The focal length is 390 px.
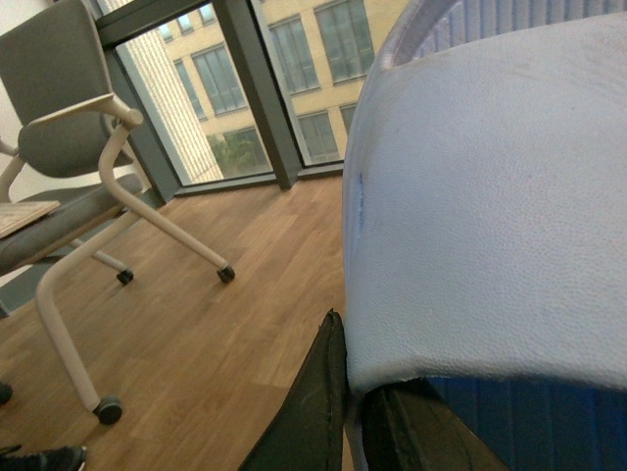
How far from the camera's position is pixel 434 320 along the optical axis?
0.066 m

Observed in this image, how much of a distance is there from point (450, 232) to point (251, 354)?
36.44 inches

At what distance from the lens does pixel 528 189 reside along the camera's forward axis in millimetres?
67

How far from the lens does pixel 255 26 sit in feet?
5.030

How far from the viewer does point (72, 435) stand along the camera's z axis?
35.19 inches

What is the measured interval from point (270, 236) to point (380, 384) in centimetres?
139.9

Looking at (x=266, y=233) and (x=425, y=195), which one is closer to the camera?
(x=425, y=195)

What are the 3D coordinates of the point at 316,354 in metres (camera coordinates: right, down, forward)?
(0.001, 0.022, 0.074)

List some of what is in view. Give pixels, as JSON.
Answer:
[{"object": "grey chair", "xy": [69, 109]}]

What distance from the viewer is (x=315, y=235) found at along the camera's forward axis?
4.459 ft

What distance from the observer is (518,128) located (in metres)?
0.076

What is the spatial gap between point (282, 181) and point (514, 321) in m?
1.728

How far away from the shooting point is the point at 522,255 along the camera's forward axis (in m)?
0.062

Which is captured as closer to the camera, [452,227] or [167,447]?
[452,227]

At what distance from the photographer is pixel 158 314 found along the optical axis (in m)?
1.218

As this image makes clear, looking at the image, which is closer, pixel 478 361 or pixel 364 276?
pixel 478 361

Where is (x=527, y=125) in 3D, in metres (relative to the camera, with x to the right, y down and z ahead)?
(0.042, -0.023, 0.076)

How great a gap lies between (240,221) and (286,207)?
0.208m
